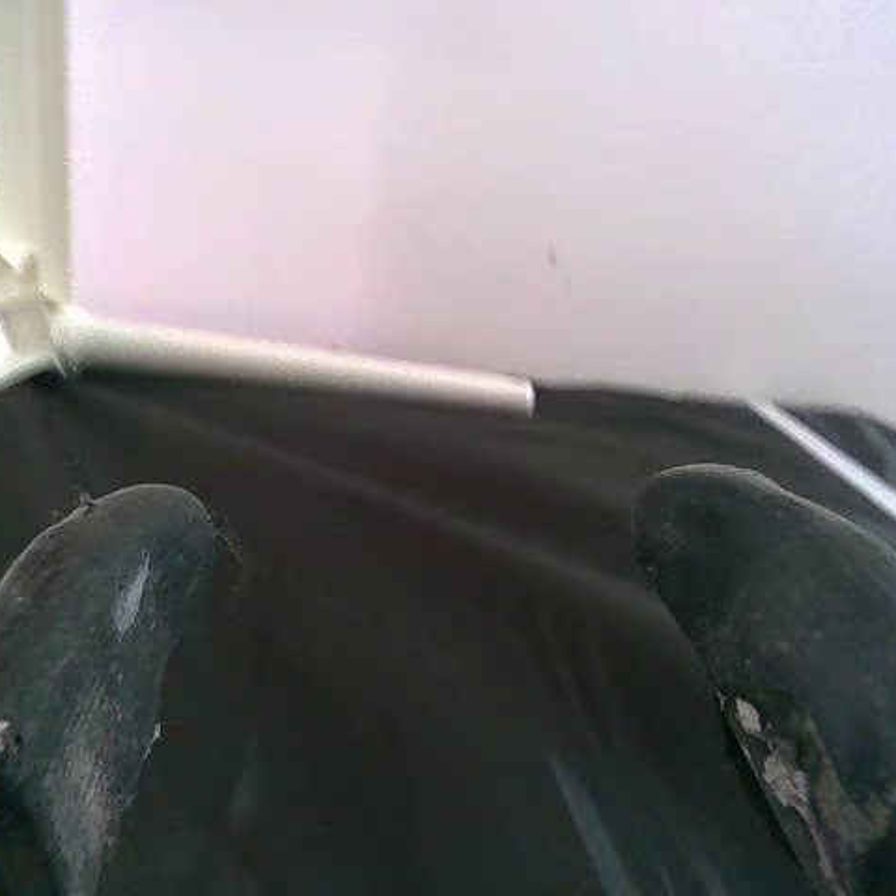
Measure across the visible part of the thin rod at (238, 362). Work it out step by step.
True size ≈ 35.7 cm
Edges: (55, 333), (532, 409)
Size in the image = √((532 - 55)² + (409 - 333)²) = 483 px
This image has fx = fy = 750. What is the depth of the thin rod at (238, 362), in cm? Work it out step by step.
Distance = focal length · true size / size in the image = 750 · 35.7 / 483 = 55.4 cm
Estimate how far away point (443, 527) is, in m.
0.371
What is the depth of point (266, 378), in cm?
56.1
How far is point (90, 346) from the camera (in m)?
0.544
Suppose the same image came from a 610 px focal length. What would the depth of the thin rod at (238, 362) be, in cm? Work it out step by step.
Distance = focal length · true size / size in the image = 610 · 35.7 / 483 = 45.1 cm
